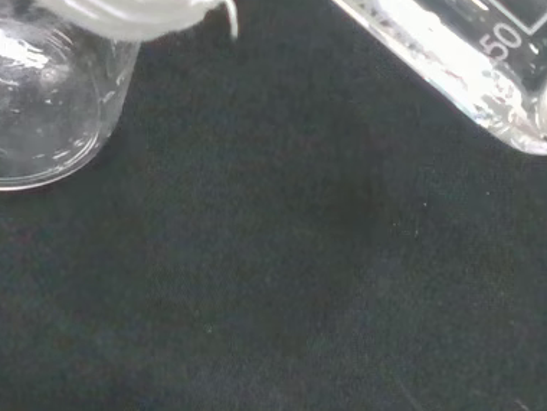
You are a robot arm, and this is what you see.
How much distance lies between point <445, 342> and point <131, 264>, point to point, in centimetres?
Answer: 9.4 cm
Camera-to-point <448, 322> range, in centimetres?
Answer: 26.0 cm
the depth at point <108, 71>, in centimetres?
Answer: 22.3 cm
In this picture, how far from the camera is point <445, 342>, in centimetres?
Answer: 25.7 cm
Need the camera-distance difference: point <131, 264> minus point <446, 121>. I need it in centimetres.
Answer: -6.1 cm
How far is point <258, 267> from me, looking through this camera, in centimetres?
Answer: 24.8 cm
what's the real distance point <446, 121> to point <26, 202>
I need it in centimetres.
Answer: 14.1 cm
